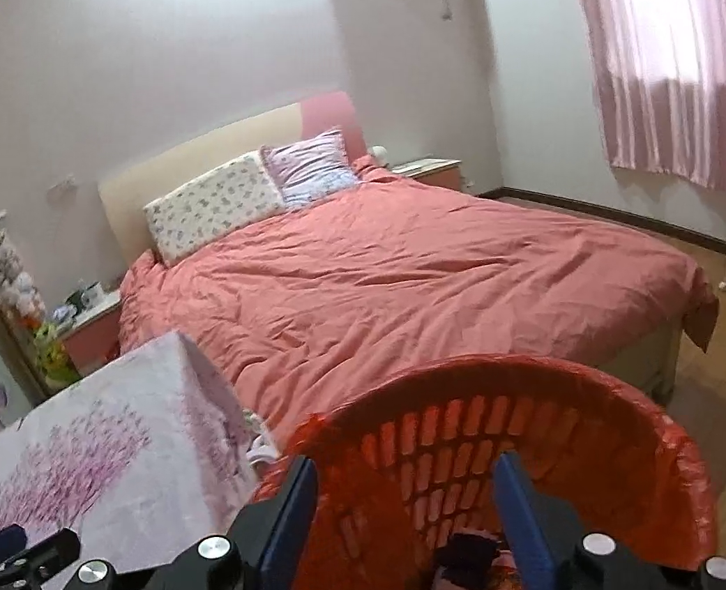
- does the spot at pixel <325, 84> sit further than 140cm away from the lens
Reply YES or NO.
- YES
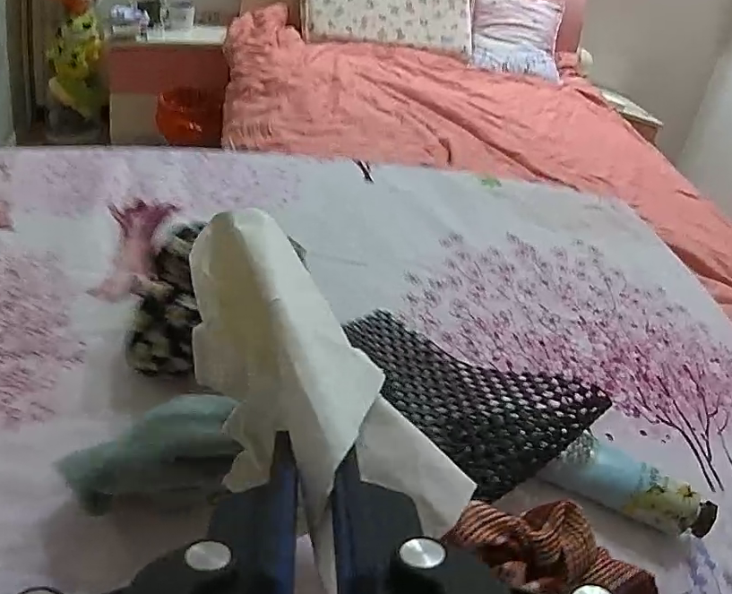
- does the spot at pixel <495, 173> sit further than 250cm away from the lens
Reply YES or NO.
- NO
